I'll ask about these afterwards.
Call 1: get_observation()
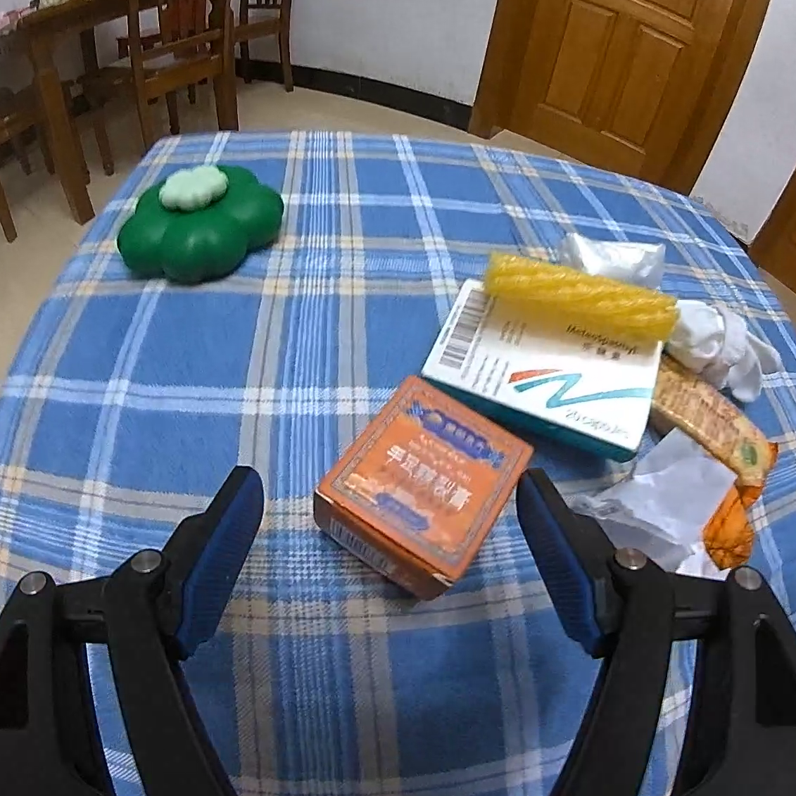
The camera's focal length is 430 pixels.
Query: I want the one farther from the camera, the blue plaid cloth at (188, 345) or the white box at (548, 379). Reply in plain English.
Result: That's the blue plaid cloth.
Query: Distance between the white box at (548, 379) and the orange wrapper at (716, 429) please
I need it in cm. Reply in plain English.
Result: Somewhere around 9.6 centimeters.
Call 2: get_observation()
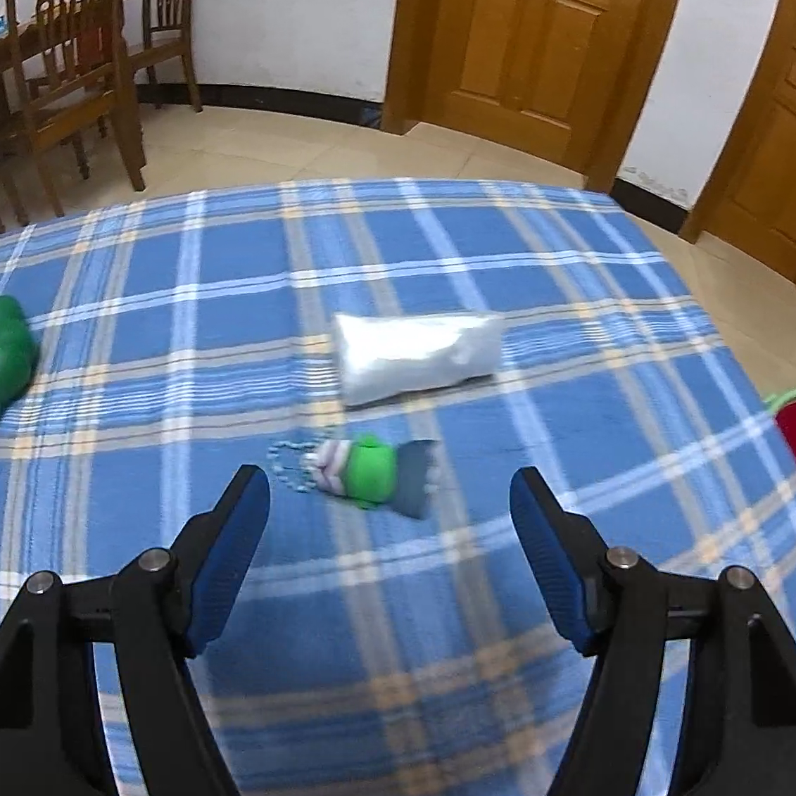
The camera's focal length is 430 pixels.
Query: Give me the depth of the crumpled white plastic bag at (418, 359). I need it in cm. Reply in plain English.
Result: The camera is 17.2 centimeters from the crumpled white plastic bag at (418, 359).
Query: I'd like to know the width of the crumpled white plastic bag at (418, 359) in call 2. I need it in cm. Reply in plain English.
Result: Just about 3.2 centimeters.
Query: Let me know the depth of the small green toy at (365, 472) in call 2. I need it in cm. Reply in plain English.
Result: The camera is 14.6 centimeters from the small green toy at (365, 472) in call 2.
